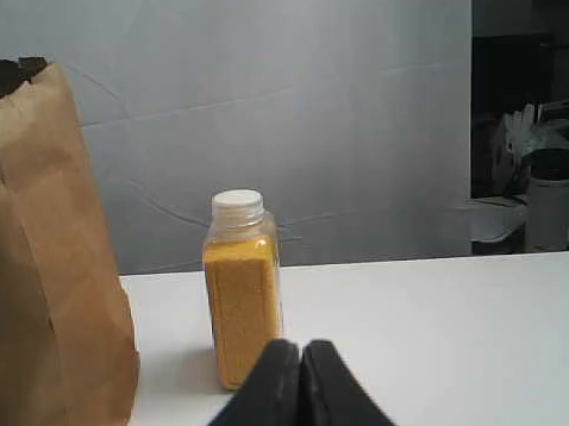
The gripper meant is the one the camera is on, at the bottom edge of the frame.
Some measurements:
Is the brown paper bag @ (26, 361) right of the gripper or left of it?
left
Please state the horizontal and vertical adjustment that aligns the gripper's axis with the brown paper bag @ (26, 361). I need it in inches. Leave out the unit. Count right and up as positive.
-6.4, -4.7
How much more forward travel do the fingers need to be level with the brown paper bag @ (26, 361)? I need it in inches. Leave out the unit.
8.6
